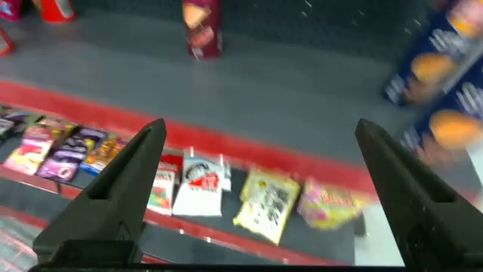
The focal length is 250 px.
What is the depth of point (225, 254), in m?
1.022
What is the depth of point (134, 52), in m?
0.494
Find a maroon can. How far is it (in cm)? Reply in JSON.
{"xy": [201, 27], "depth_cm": 42.7}
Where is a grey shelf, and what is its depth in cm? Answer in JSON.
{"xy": [303, 83], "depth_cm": 45.3}
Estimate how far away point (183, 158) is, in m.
0.780
